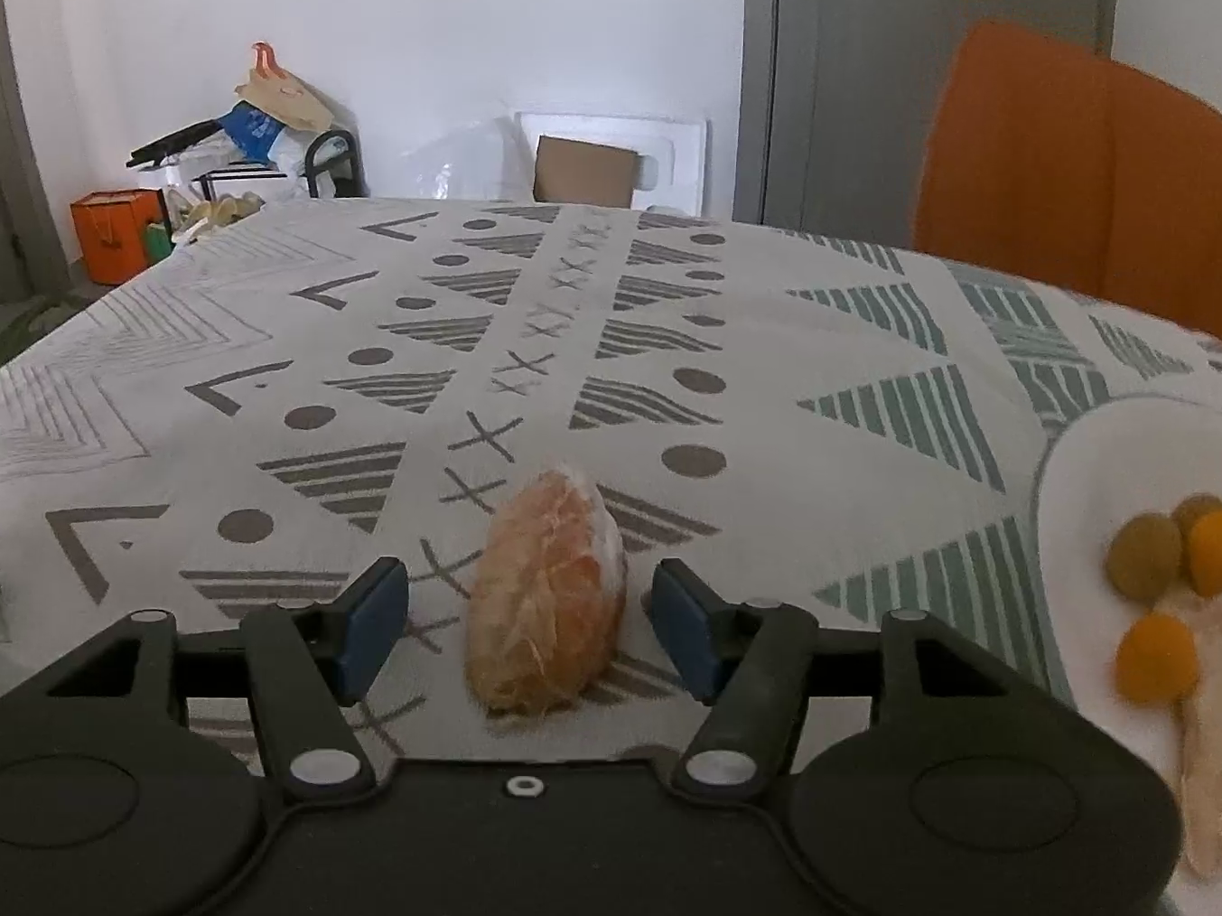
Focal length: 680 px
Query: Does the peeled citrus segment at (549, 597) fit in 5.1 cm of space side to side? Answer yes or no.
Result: Yes
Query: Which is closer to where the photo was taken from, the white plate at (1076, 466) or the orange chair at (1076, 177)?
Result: white plate
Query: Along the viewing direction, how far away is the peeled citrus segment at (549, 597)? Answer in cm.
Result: 13.8
